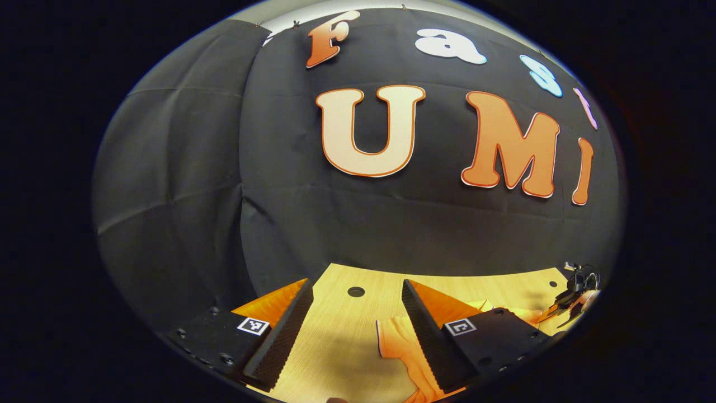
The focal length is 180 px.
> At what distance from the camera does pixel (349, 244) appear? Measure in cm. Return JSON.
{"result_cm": 65.3}
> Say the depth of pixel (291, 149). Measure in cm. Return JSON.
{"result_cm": 56.2}
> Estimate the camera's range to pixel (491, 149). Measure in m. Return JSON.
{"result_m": 0.366}
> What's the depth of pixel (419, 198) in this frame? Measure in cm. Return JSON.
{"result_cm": 52.5}
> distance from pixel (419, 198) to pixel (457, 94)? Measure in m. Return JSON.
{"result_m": 0.385}
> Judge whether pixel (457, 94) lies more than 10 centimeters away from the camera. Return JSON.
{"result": true}
